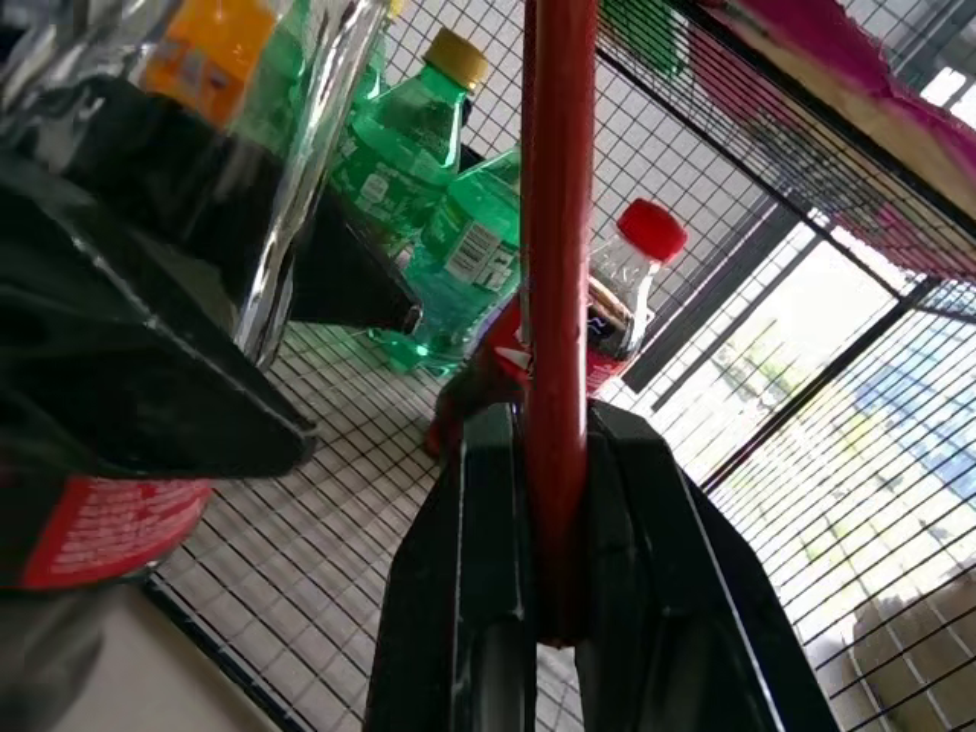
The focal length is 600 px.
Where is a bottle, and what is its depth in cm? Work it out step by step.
Pixel: (398, 153)
Opposite edges: (363, 106), (457, 166)
Size in the image = √((457 - 363)² + (166 - 106)²) = 112 px
True size ≈ 5.6 cm
Distance = focal length × true size / size in the image = 600 × 5.6 / 112 = 30.0 cm
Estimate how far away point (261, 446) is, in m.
0.075
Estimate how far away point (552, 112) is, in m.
0.068
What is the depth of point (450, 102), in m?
0.301
